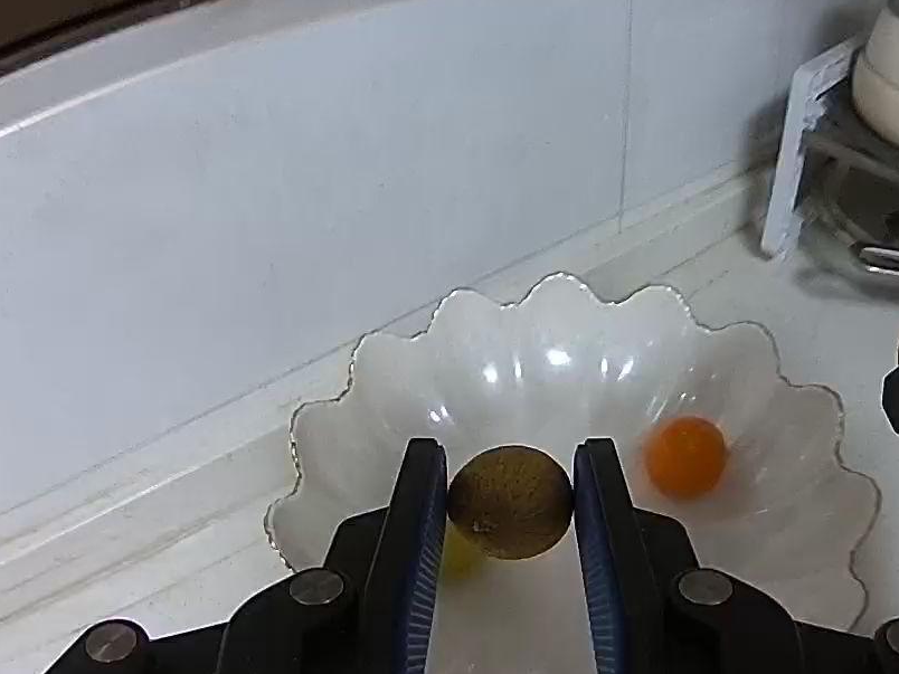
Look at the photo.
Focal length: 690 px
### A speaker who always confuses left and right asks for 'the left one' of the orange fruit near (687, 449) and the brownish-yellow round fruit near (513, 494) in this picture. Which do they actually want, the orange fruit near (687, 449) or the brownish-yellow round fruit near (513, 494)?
the orange fruit

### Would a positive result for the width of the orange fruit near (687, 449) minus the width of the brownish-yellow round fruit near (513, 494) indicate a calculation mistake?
no

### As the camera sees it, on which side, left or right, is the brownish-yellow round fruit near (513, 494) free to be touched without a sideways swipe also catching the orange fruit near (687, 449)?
left

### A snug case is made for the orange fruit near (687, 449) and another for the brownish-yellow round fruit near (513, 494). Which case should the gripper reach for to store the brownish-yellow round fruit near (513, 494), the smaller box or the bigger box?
the smaller box

